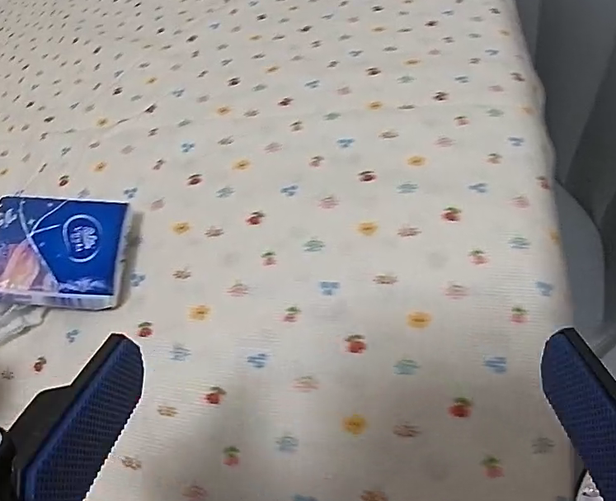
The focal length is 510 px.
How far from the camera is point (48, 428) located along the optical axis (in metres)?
0.077

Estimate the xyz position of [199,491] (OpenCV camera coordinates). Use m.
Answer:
(-0.039, 0.086, 0.163)

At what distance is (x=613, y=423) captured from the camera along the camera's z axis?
7.5 centimetres

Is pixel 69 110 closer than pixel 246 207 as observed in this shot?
No

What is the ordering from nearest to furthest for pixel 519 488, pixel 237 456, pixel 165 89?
pixel 519 488, pixel 237 456, pixel 165 89

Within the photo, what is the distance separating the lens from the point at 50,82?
0.361m

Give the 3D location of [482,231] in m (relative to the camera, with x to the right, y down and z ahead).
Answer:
(0.075, -0.007, 0.209)

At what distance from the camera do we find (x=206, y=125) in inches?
11.20

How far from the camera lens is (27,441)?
0.073 metres

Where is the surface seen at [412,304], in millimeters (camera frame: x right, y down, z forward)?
(41, 21, 195)

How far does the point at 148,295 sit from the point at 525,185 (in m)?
0.181

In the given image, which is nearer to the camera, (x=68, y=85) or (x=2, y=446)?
(x=2, y=446)

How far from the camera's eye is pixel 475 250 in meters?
0.204

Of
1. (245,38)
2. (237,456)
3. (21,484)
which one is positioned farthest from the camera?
(245,38)

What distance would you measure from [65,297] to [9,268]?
0.110ft

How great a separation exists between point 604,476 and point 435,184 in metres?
0.170

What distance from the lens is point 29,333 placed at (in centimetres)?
21.5

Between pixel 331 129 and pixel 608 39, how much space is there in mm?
398

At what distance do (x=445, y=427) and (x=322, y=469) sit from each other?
0.044 metres

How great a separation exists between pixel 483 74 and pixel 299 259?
16.2 centimetres

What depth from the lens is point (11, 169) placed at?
0.297 m

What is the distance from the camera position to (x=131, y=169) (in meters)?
0.272

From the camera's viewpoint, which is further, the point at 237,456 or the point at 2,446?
the point at 237,456
